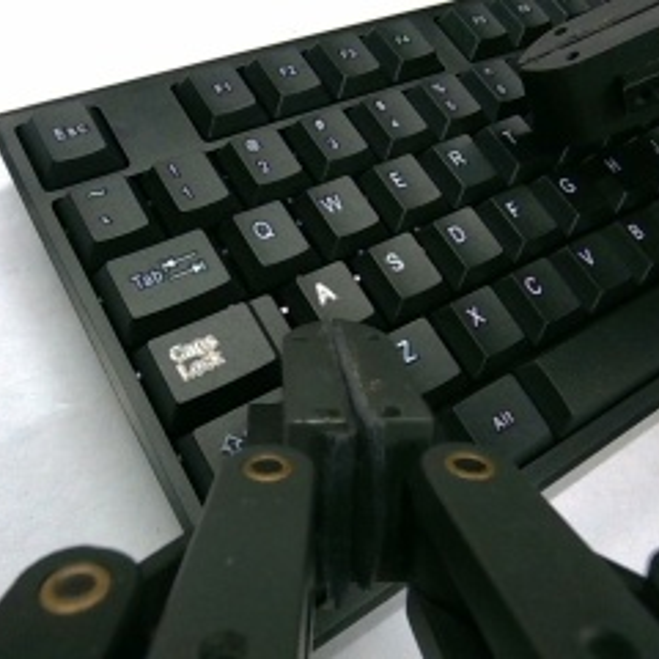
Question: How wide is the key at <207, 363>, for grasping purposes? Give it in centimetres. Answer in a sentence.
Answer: A grasp on the key at <207, 363> requires a jaw opening of about 2.4 cm.

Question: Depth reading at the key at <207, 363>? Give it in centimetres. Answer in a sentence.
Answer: The key at <207, 363> appears at a camera distance of 11.4 cm.

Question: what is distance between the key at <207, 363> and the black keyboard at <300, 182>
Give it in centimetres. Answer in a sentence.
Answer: The black keyboard at <300, 182> lies at a distance from the key at <207, 363> of about 5.2 cm.

